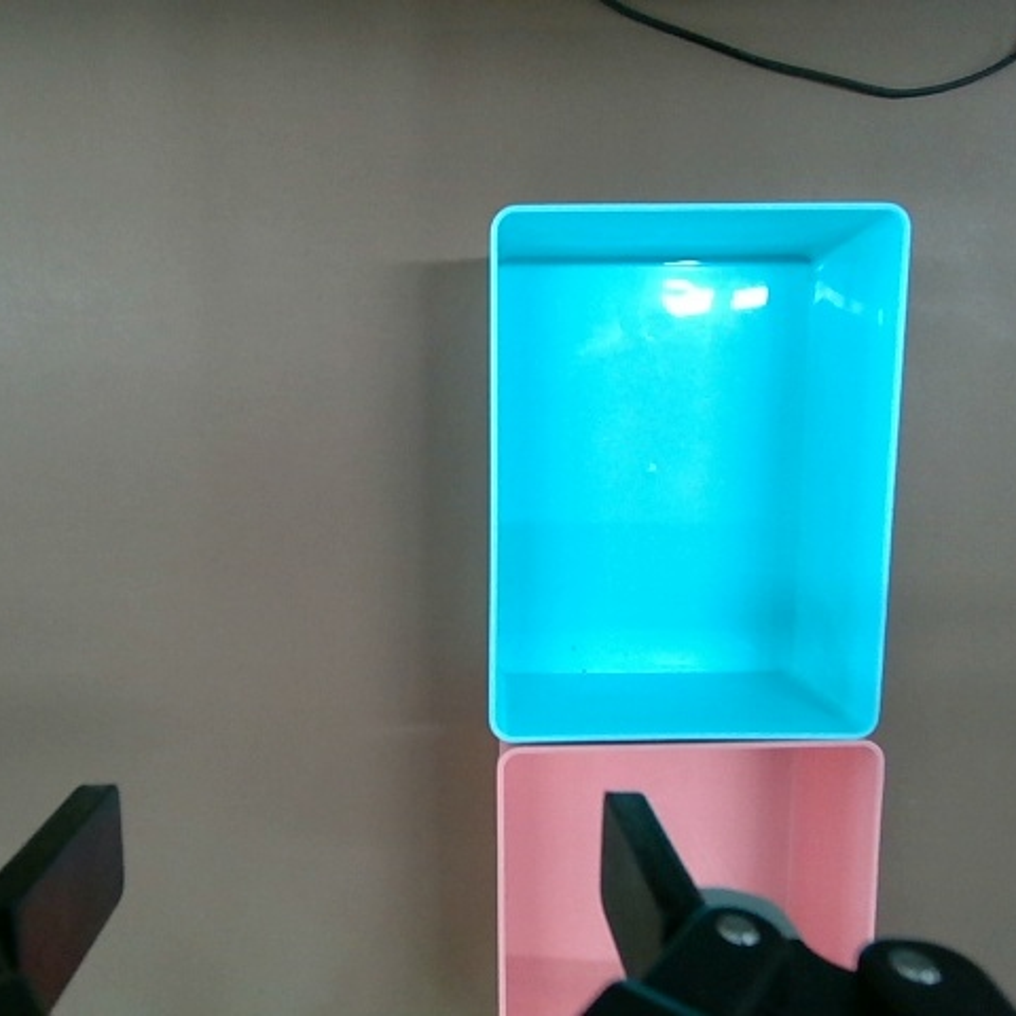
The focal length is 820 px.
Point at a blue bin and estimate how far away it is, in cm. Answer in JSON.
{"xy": [697, 358], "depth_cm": 57.6}
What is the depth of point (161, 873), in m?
0.626
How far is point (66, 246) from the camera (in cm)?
57.3
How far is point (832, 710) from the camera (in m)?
0.531
